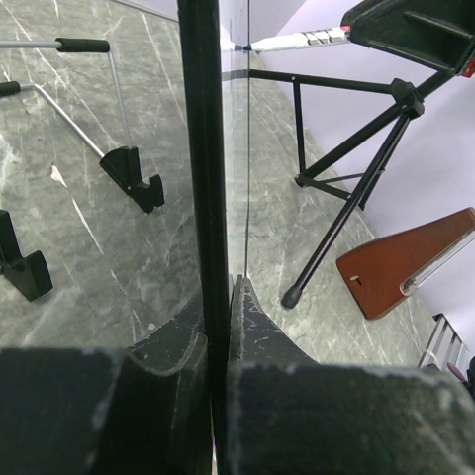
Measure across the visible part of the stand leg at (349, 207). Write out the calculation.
Physical span ~ 29.4 cm
Edge pixels: (285, 307), (408, 117)
Span in pixels = sqrt((408 - 285)**2 + (307 - 117)**2) = 226 px
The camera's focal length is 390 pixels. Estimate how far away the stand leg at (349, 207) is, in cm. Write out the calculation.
Depth = focal length * physical span / span in pixels = 390 * 29.4 / 226 = 50.7 cm
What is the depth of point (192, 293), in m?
0.389
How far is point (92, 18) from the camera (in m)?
0.515
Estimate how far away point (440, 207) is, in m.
0.765
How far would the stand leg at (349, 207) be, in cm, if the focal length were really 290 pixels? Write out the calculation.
Depth = focal length * physical span / span in pixels = 290 * 29.4 / 226 = 37.7 cm
